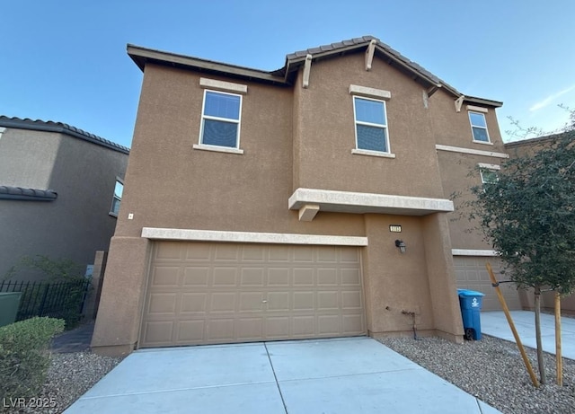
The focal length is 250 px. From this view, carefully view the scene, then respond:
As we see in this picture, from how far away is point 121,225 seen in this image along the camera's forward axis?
5.75m

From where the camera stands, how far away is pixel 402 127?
719 centimetres

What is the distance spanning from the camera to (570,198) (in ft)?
11.7

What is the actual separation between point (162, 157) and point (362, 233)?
5733mm

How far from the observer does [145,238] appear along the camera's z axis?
5750 mm

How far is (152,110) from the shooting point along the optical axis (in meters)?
6.54

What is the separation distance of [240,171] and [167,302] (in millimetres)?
3653

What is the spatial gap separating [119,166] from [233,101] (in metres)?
8.16

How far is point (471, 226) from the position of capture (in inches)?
390

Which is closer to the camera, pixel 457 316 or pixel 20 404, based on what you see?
pixel 20 404

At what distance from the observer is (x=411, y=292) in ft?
22.2

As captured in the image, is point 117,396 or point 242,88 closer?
point 117,396

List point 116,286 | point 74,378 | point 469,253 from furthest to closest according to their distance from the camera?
1. point 469,253
2. point 116,286
3. point 74,378

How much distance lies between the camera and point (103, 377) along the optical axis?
13.9 feet

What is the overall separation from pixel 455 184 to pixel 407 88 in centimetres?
501

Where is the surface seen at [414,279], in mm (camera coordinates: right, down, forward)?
(3539, 2026, 6859)

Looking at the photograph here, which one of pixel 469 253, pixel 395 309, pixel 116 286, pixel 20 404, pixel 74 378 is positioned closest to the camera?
pixel 20 404

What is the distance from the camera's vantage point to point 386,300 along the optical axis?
6.58 meters

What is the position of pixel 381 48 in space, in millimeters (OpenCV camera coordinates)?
(2805, -4723, 7359)

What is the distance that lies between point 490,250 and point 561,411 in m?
7.90

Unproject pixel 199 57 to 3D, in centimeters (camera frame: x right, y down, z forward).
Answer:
(-247, -415, 686)

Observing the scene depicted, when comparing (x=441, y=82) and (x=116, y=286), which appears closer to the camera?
(x=116, y=286)

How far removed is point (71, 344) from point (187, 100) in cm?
662
